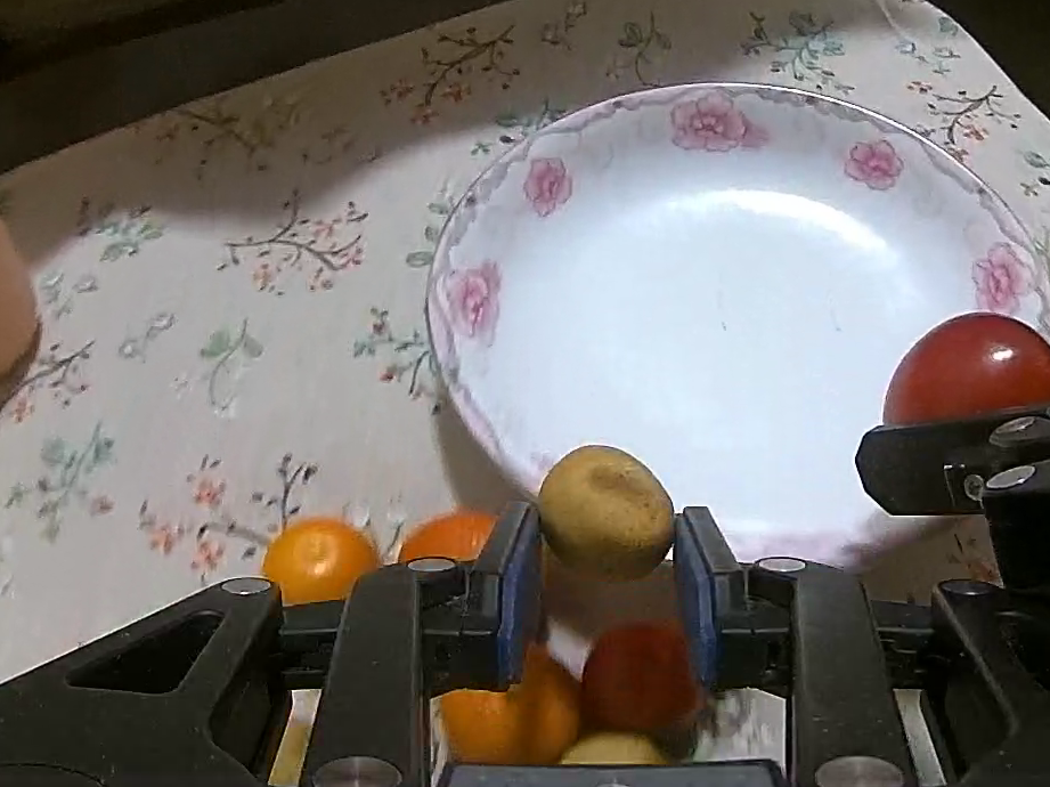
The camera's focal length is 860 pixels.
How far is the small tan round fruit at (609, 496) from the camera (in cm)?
15.9
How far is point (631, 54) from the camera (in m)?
0.356
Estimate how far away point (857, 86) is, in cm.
35.1
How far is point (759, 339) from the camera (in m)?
0.257
